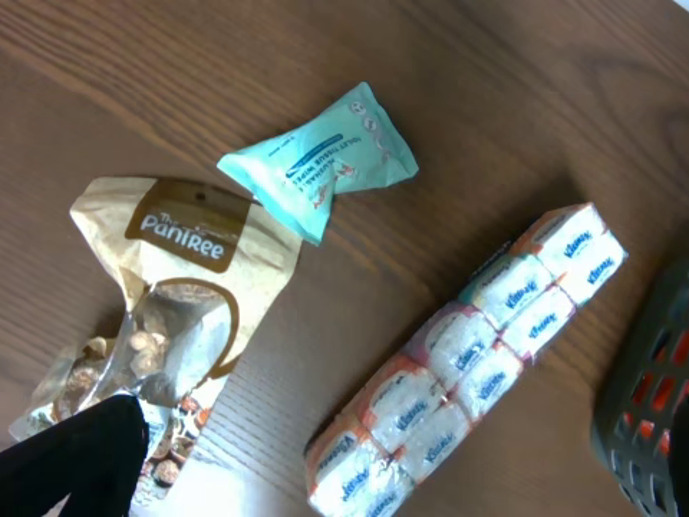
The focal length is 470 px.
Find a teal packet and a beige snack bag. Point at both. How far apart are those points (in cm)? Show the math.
Teal packet: at (342, 155), depth ≈ 32.6 cm
Beige snack bag: at (195, 252), depth ≈ 31.0 cm
Gap in the image plane ≈ 11.8 cm
Depth gap = 32.6 − 31.0 = 1.6 cm
Straight-line distance = √(gap in the image plane² + depth gap²) = √(11.8² + 1.6²) = 11.9 cm
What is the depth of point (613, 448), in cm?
35.1
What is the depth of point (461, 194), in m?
0.384
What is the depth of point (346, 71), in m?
0.373
